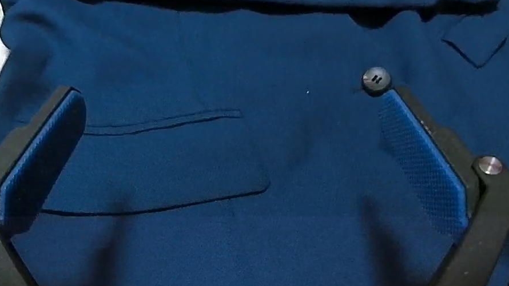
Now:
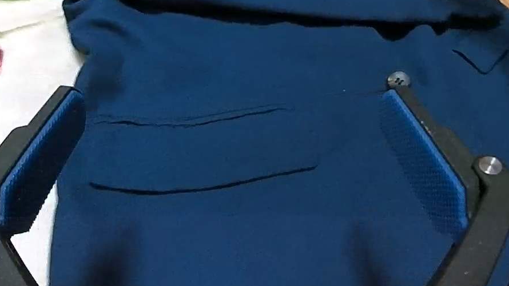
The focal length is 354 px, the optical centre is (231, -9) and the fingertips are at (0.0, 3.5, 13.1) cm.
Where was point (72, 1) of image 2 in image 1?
out of view
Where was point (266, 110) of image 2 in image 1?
[209, 117]
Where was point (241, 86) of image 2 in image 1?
[183, 86]
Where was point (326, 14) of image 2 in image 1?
[296, 0]
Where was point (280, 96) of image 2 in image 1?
[229, 99]
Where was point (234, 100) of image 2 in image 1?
[172, 103]
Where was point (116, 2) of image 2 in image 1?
out of view
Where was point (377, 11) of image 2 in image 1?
out of view
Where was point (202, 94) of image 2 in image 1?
[135, 96]
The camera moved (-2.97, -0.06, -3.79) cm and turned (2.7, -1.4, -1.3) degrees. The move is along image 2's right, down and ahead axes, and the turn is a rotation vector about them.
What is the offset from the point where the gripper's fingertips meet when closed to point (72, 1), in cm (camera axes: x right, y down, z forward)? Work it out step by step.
Same point in image 1: out of view, so can't triangulate
Estimated depth ≈ 26.8 cm
Right of the camera ≈ -12.9 cm
Down from the camera ≈ 0.8 cm
From the fingertips = (right, down, depth) − fingertips = (-12.9, 0.8, 26.8) − (0.0, 3.5, 13.1) = (-12.9, -2.7, 13.7) cm
Would closing now pinch that exact spot? no
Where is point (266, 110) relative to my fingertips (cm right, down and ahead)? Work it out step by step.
Same point in image 1: (209, 117)
Lens distortion: small
Corrected for the turn = (209, 117) rotated by (-2.7, 1.4, 1.3) degrees = (214, 135)
Shift in x = 214 − 266 = -52 px
Pixels from centre = 214 − 231 = -17 px
Depth = (focal length × move right − pixels from centre × move ahead) ÷ shift = (354 × (-2.97) − (-17) × (-3.79)) ÷ (-52) = (-1051.38 − 64.43) ÷ (-52) = -1115.81 ÷ (-52) = 21.5 cm
Right of the camera ≈ 2.2 cm
Down from the camera ≈ 7.6 cm
From the fingertips = (right, down, depth) − fingertips = (2.2, 7.6, 21.5) − (0.0, 3.5, 13.1) = (2.2, 4.1, 8.4) cm
Would closing now pinch that exact spot? no
